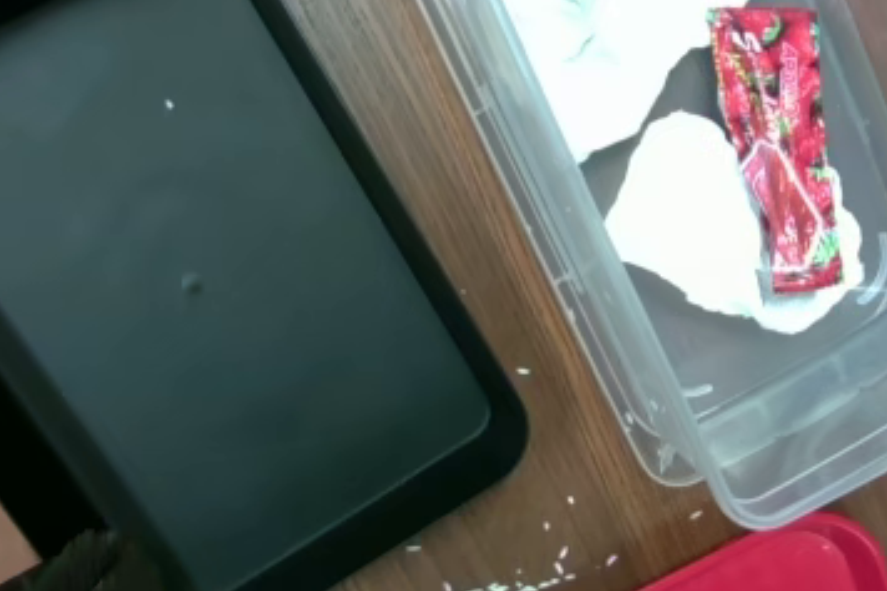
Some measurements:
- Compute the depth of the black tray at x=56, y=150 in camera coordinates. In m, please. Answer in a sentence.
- From where the picture was taken, the black tray is about 0.328 m away.
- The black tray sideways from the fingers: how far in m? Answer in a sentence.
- The left-right offset of the black tray with respect to the end effector is 0.199 m to the left.
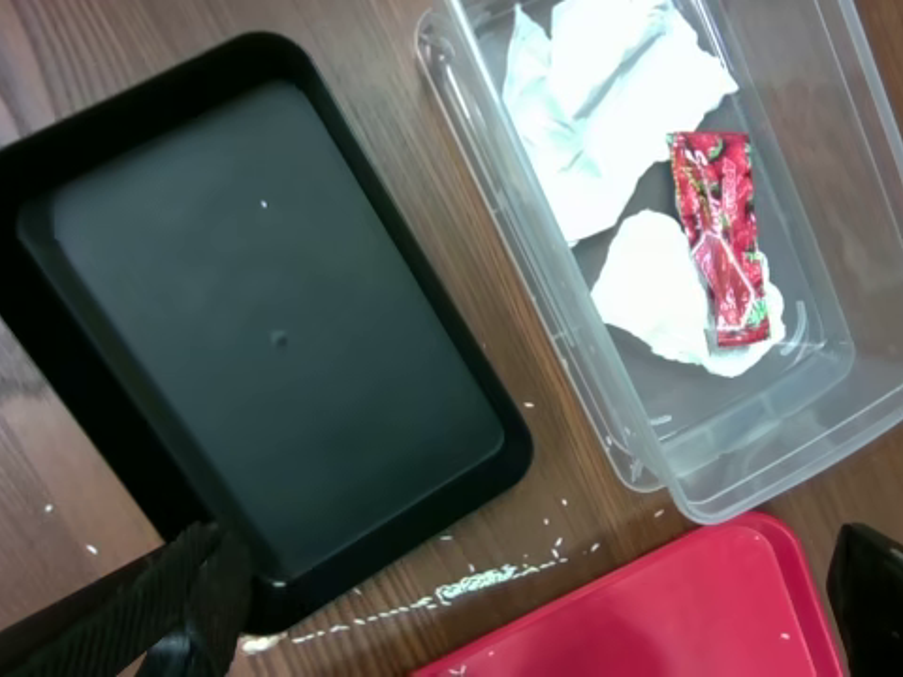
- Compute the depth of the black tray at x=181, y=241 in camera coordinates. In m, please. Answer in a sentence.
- From where the picture was taken, the black tray is about 0.331 m away.
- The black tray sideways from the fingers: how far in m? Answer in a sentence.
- The left-right offset of the black tray with respect to the end effector is 0.195 m to the left.
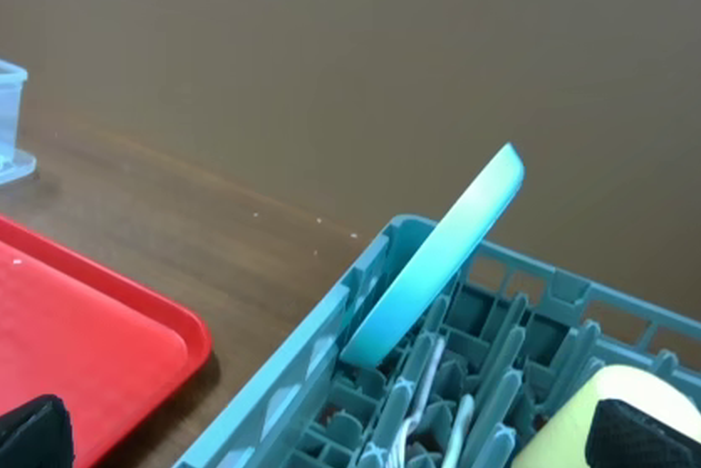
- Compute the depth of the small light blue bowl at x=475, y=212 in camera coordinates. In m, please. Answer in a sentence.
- From where the picture was taken, the small light blue bowl is about 0.301 m away.
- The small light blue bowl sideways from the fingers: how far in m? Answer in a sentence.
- The left-right offset of the small light blue bowl with respect to the end effector is 0.079 m to the right.
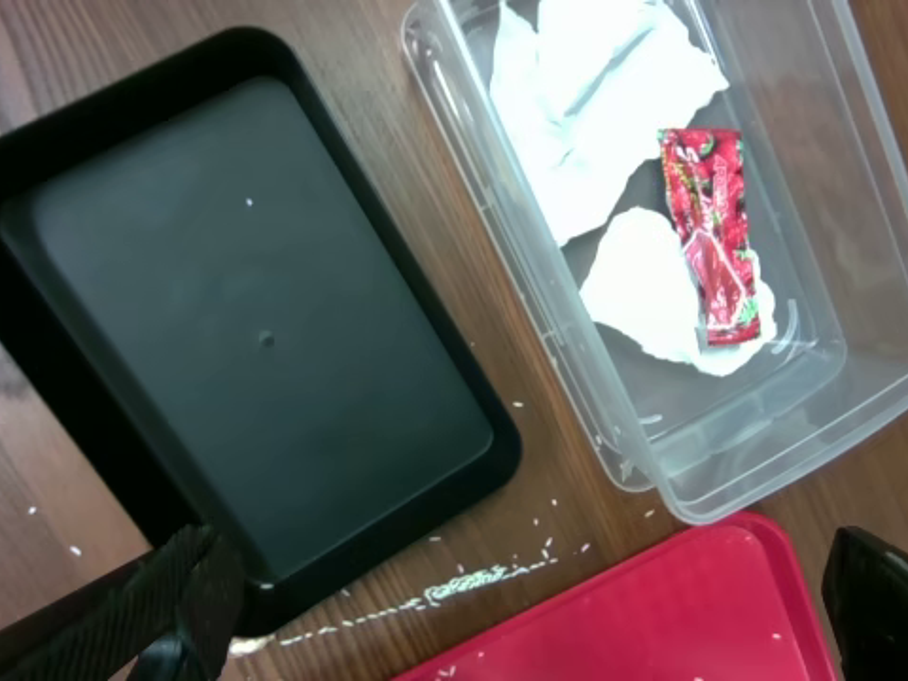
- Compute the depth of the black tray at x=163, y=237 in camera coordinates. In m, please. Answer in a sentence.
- From where the picture was taken, the black tray is about 0.328 m away.
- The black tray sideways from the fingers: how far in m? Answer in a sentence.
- The left-right offset of the black tray with respect to the end effector is 0.199 m to the left.
